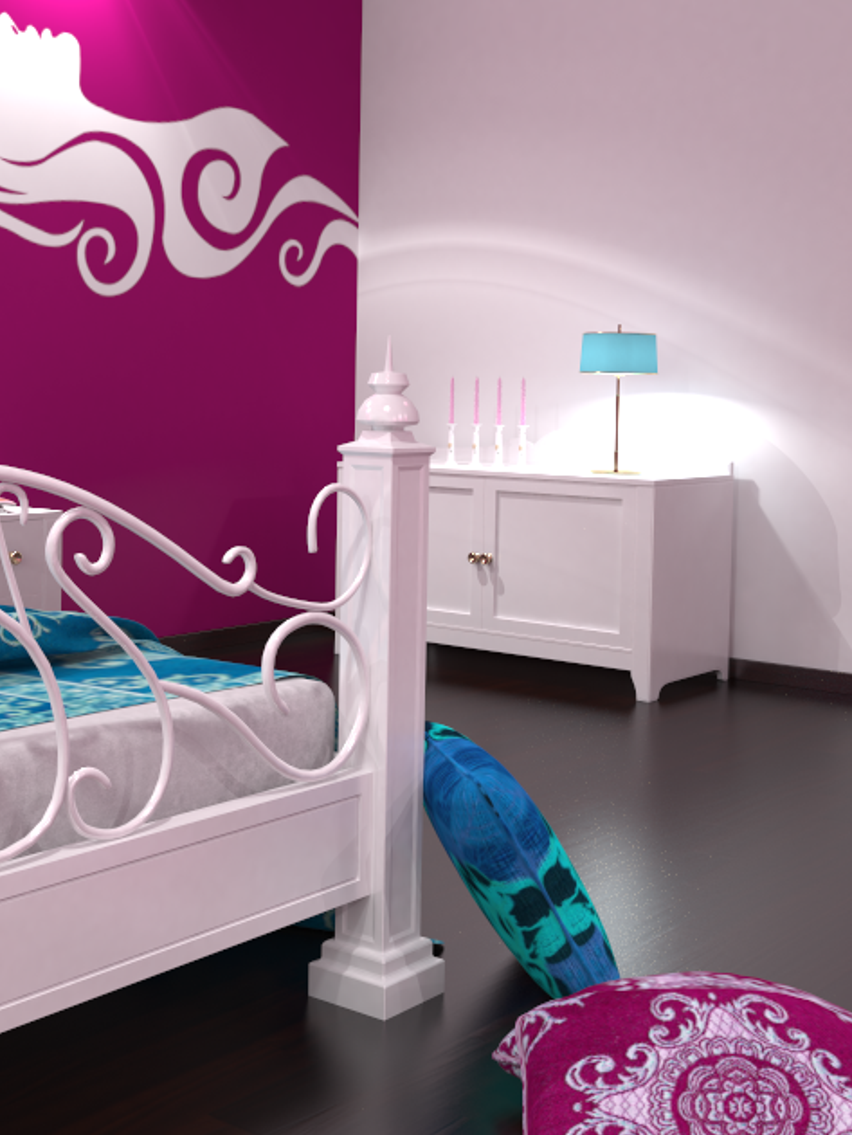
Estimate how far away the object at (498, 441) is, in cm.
502.7
